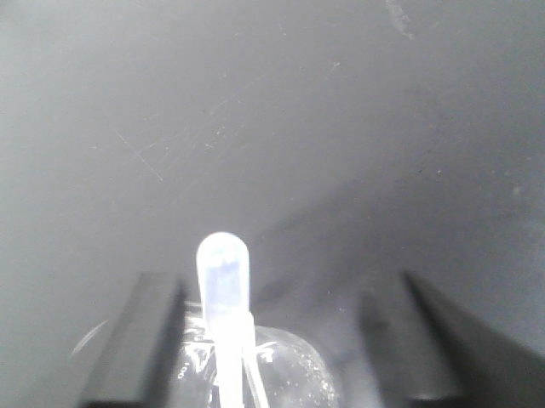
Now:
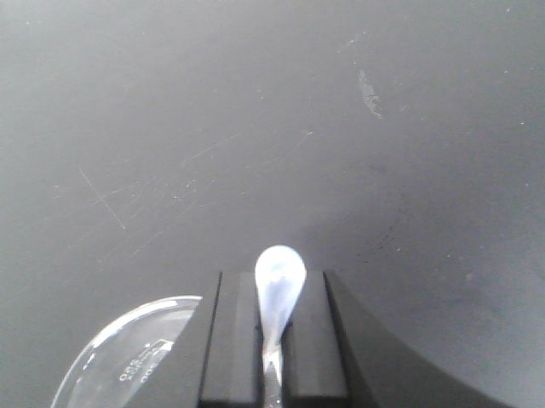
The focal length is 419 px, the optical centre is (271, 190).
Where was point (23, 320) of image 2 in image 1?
[77, 270]
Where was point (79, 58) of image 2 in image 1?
[100, 19]
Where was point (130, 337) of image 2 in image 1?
hidden
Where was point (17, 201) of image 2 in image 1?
[59, 163]
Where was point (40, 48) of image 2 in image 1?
[63, 14]
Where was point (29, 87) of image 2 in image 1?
[57, 55]
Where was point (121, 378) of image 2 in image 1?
hidden
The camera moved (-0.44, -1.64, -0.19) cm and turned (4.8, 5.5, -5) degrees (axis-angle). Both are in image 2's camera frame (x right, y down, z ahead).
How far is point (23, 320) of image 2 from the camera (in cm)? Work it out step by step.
In image 1: (77, 270)
Lens distortion: small
Without the rotation = (77, 270) rotated by (-4.8, -5.5, 5) degrees = (13, 292)
Disparity in y = 292 - 320 = -28 px
Pixels from centre = 292 - 190 = 102 px
Depth = (focal length · move down - pixels from centre · move ahead) / disparity = (419 · (-1.64) - 102 · (-0.19)) / (-28) = (-687.16 - (-19.38)) / (-28) = -667.78 / (-28) = 23.8 cm
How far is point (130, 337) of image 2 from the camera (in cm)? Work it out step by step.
In image 1: hidden, so can't triangulate
Depth ≈ 21.7 cm
